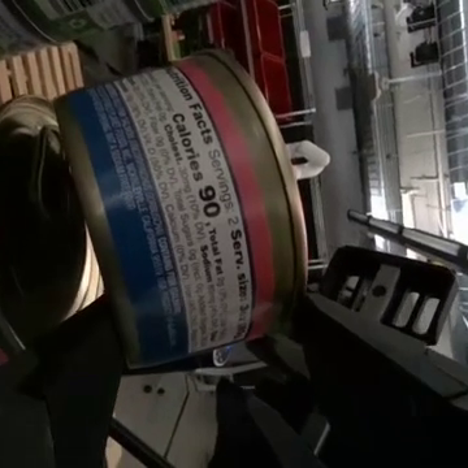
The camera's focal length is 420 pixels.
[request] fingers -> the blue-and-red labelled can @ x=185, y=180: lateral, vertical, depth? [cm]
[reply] left: 1; up: 4; back: 1
